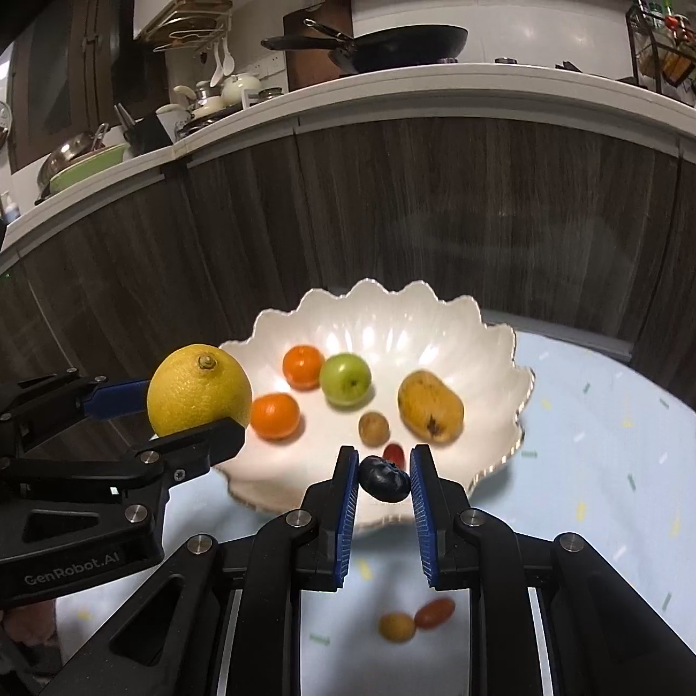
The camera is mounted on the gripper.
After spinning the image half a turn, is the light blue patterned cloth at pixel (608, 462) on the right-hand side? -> no
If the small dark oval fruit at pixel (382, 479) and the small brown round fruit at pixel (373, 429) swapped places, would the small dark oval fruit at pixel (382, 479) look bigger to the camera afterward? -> no
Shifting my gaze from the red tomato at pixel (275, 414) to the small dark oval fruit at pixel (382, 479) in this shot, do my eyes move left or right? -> right
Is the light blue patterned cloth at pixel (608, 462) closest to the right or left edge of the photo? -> right
